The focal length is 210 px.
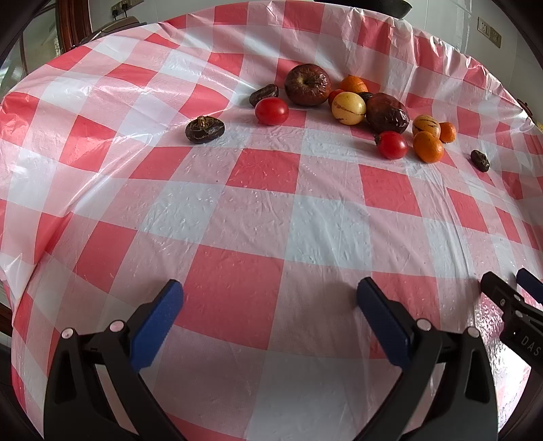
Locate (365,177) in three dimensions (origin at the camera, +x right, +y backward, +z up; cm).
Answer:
(8.6, -17.4, 4.2)

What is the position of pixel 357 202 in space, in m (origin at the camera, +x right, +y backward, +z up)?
(0.069, -0.156, 0.017)

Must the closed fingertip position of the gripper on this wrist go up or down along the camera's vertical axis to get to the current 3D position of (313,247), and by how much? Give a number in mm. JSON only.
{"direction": "up", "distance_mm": 19}

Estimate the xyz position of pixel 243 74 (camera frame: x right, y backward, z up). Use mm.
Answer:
(-43, -268, 236)

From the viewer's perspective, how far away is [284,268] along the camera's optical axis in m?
0.124

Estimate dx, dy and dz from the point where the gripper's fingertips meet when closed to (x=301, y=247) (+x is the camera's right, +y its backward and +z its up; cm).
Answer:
(2.0, -0.2, 2.0)

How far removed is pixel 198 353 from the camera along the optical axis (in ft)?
0.303

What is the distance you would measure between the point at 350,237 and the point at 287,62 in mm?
287

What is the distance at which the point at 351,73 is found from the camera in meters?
0.249

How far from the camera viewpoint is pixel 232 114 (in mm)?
251

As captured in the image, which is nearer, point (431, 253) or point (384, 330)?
point (384, 330)

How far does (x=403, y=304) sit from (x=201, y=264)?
13.1 cm

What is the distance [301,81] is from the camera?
229mm

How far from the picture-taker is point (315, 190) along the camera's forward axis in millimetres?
163

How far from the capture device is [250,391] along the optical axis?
0.265ft

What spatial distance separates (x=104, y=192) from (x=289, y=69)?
12.02 inches

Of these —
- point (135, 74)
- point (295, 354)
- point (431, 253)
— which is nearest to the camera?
point (295, 354)

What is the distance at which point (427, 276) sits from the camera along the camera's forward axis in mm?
115

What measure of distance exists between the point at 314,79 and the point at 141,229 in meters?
0.262

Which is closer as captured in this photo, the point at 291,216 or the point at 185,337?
the point at 185,337

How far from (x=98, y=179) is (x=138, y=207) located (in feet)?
0.272

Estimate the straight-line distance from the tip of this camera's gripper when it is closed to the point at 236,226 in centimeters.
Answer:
4.2

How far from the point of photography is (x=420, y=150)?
0.616 feet

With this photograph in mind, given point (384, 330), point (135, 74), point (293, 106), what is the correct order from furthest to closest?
point (293, 106)
point (135, 74)
point (384, 330)

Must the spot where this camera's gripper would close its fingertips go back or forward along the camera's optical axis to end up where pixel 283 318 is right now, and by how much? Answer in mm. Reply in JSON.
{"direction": "back", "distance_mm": 25}

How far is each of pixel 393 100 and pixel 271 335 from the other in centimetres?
27.4

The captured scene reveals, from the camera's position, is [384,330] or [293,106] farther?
[293,106]
